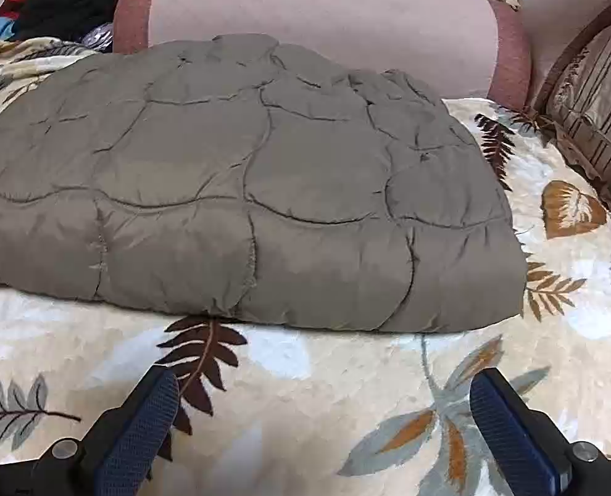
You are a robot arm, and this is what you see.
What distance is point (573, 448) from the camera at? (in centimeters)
6.2 cm
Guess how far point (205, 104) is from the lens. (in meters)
0.261 m
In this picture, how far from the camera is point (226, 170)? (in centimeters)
22.8 cm
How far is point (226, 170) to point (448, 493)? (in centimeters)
24.9 cm
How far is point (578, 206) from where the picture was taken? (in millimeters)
419 mm
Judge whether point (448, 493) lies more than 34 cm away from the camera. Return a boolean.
False
